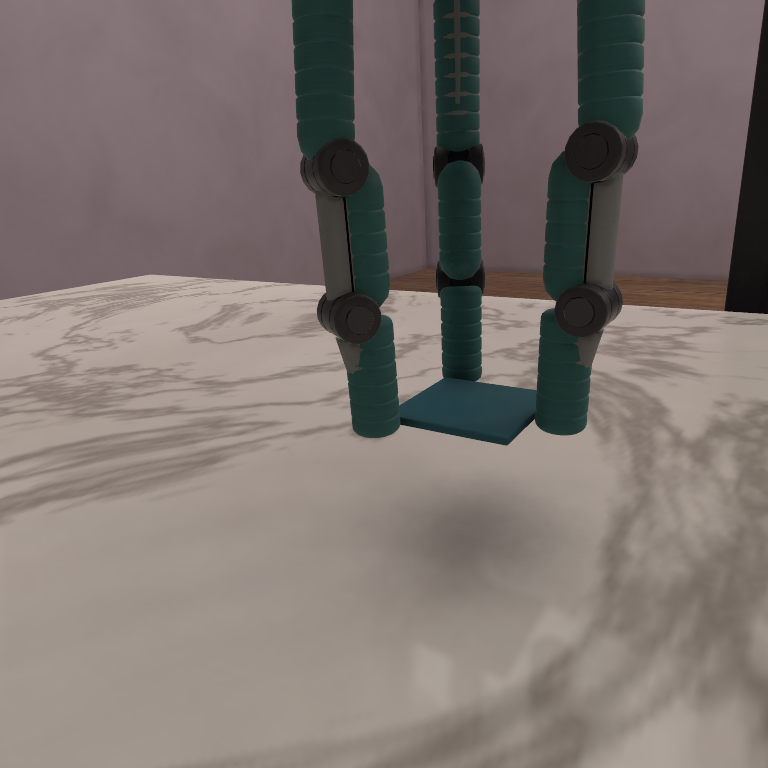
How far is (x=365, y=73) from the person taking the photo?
3.462 m

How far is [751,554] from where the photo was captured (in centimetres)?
19.2

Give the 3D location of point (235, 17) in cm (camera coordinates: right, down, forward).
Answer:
(-67.6, -166.7, 268.0)

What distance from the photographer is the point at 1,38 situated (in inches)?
76.88

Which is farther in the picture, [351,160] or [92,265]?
[92,265]

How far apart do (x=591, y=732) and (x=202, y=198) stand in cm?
283.9

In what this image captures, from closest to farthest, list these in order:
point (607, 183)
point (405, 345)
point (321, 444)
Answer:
1. point (607, 183)
2. point (321, 444)
3. point (405, 345)

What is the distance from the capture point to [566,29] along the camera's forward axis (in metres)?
3.334

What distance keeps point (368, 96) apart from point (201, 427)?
143.02 inches

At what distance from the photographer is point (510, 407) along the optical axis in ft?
0.656

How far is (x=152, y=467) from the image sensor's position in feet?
0.916

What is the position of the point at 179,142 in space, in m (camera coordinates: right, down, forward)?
(-0.882, -1.041, 2.540)

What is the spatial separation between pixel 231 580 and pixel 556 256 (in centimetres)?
14.4

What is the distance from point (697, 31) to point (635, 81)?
3.660m

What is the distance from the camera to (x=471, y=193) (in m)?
0.212

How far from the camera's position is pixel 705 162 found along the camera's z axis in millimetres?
3137

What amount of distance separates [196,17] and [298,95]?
290.2 centimetres

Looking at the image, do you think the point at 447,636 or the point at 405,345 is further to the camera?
the point at 405,345

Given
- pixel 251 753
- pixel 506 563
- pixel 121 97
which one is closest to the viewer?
pixel 251 753

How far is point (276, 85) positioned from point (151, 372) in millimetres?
2925

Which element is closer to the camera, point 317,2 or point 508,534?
point 317,2

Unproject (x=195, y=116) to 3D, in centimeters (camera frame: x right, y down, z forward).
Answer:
(-82.7, -117.4, 258.5)

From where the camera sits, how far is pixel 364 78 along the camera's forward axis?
11.355ft
